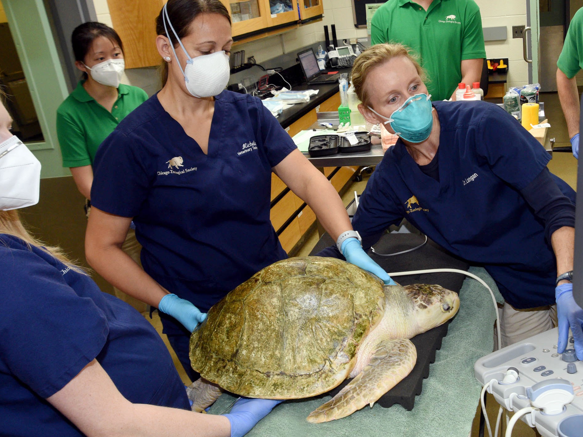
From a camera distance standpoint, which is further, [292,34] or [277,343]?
[292,34]

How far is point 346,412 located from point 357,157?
1708 mm

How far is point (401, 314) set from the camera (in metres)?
1.24

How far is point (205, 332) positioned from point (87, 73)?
1796mm

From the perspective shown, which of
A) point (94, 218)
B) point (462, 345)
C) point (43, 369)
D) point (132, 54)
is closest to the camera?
point (43, 369)

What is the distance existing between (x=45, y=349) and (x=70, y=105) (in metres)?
2.09

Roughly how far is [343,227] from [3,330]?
1.05m

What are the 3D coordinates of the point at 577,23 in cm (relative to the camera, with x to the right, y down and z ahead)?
(151, -103, 250)

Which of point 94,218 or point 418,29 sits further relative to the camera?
point 418,29

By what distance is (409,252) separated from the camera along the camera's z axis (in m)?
1.61

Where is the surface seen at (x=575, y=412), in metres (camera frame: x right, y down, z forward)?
(0.51, 0.35, 0.85)

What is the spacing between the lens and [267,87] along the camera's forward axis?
4.46 metres

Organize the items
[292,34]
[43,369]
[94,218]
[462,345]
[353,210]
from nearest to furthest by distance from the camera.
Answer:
[43,369]
[462,345]
[94,218]
[353,210]
[292,34]

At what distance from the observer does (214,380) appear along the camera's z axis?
1.20 metres

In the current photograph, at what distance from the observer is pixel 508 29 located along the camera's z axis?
16.7 ft

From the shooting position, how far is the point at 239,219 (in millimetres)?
1504

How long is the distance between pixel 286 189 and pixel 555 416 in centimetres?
288

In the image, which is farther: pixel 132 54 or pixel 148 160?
pixel 132 54

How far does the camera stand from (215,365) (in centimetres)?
123

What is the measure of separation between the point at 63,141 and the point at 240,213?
1495mm

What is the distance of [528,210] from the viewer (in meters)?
1.44

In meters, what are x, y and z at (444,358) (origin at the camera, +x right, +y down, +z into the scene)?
(0.37, 0.34, 1.14)

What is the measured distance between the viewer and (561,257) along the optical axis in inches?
46.8
